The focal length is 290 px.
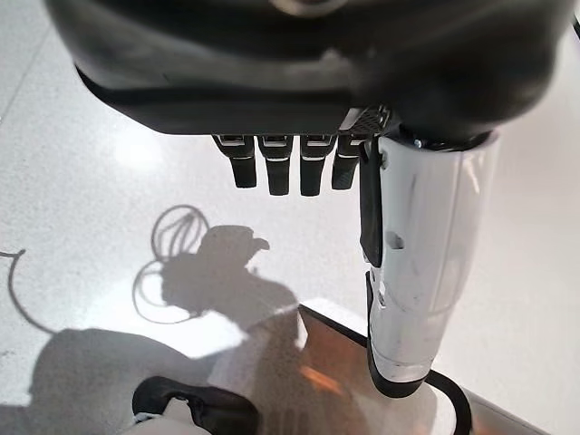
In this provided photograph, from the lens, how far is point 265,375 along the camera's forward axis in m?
0.46

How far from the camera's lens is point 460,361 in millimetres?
594

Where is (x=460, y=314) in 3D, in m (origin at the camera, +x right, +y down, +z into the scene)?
(0.344, 0.217, 0.623)

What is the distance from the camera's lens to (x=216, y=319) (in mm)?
462

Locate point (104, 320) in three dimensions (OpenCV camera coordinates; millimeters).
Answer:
(-272, 152, 415)

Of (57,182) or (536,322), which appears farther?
(536,322)

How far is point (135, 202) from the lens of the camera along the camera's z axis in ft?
1.55

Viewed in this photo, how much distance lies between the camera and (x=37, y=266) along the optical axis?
0.41 meters

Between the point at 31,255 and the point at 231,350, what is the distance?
31.4 cm

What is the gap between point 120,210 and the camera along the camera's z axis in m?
0.46

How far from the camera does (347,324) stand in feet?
1.76

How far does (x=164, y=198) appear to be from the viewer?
1.602 feet

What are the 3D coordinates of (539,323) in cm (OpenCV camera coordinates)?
(56.6, 26.1, 68.8)

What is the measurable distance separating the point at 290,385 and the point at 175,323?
0.673ft

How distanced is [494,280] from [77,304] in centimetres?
80.6

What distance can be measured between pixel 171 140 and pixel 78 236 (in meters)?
0.21

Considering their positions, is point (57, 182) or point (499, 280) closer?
point (57, 182)

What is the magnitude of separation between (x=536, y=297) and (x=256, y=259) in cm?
68.5

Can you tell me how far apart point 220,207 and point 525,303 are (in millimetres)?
726

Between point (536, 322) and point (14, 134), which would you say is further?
point (536, 322)

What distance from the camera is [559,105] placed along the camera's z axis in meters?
0.96
